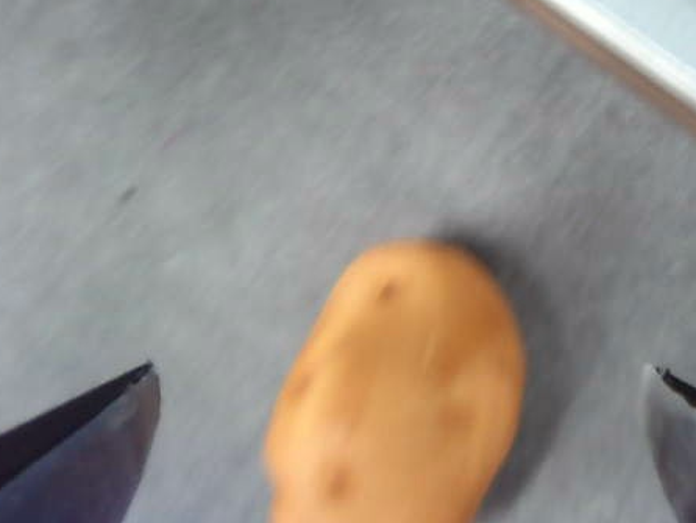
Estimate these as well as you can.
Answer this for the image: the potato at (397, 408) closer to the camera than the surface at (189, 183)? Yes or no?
yes
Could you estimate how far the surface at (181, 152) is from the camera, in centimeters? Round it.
roughly 26cm
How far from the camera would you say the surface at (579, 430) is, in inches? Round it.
roughly 8in
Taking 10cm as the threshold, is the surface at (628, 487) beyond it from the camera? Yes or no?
yes
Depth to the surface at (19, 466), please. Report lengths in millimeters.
roughly 94mm
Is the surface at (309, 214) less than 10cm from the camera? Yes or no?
no
